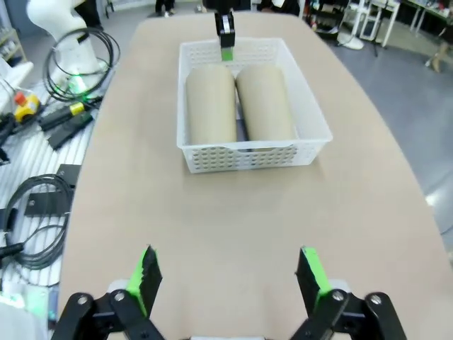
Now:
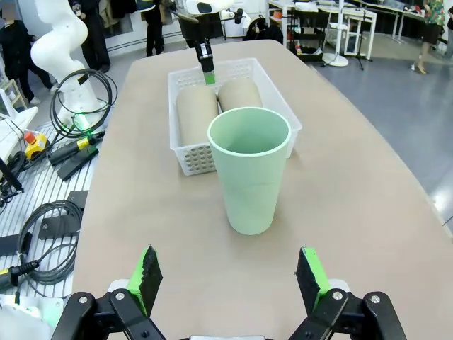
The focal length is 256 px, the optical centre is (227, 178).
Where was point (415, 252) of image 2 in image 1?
[420, 290]
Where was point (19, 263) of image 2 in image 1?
[4, 244]
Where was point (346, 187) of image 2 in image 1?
[365, 209]
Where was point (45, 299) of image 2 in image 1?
[30, 287]
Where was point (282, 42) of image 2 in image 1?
[298, 16]
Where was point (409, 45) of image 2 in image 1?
[426, 40]
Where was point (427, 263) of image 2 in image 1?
[430, 303]
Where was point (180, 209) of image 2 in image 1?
[183, 214]
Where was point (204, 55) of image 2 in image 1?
[226, 30]
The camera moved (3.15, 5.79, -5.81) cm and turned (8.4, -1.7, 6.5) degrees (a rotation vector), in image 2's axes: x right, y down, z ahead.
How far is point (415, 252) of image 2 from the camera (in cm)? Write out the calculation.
Match in image 1: (420, 290)
Lens distortion: too large to triangulate
Depth by eye ≈ 30.0 cm
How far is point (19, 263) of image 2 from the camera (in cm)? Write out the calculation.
Match in image 1: (4, 244)
Lens distortion: too large to triangulate
Depth by eye ≈ 47.4 cm
